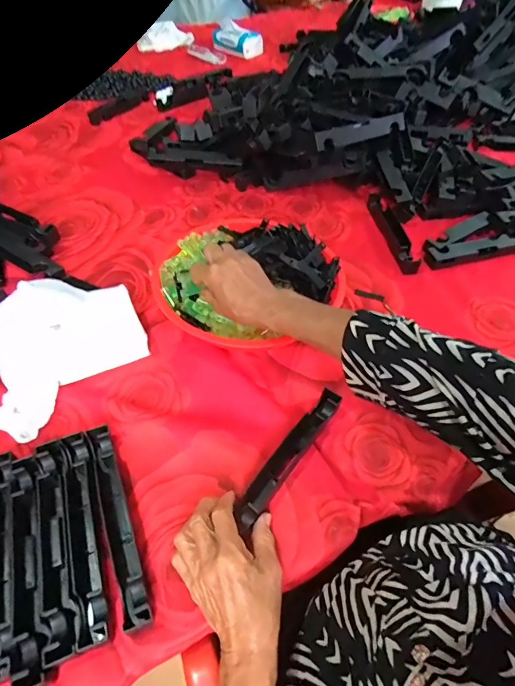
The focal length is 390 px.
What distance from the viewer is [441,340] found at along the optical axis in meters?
0.33

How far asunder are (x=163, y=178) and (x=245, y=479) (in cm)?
65.9

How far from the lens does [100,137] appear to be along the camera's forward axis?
959 millimetres

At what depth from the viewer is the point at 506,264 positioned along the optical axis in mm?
642

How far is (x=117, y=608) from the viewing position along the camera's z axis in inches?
13.52

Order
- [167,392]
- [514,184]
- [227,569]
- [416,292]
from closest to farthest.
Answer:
1. [227,569]
2. [167,392]
3. [416,292]
4. [514,184]

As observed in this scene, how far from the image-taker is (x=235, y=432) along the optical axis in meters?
0.45

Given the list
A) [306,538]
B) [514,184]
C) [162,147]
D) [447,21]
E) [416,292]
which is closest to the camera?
[306,538]

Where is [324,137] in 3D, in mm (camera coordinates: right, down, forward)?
(116, -358, 672)

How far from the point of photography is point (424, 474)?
1.448 feet

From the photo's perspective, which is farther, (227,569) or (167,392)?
(167,392)

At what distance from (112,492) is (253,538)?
6.24 inches

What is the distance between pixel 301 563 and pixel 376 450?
0.504 ft

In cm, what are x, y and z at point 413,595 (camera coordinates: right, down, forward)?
(13.4, 21.7, 33.1)

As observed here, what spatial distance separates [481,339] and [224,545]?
1.525 feet

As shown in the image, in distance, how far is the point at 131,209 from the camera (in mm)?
742

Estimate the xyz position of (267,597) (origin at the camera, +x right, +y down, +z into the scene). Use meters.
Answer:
(0.008, 0.211, 0.320)

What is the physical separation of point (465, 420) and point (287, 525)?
20.0 centimetres

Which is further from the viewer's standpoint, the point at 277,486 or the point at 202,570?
the point at 277,486

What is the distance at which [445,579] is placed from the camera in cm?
34.3

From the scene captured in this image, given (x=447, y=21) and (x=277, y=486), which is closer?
(x=277, y=486)

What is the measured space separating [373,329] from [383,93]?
640mm

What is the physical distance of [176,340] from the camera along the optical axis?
53.8 cm
